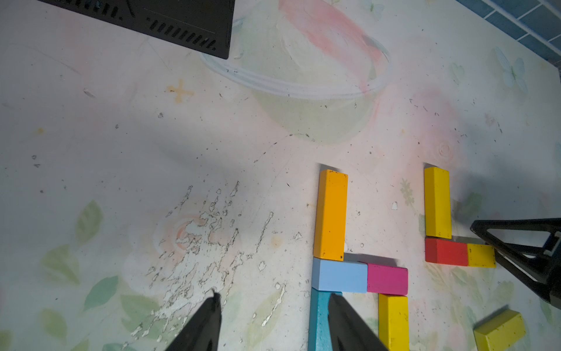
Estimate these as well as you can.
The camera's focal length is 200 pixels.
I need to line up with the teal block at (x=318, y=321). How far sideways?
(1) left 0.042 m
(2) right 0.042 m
(2)
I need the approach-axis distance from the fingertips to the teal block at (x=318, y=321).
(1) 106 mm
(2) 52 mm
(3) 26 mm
(2)
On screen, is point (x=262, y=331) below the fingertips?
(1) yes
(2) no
(1)
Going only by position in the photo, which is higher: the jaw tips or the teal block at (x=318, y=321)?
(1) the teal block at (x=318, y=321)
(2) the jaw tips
(2)
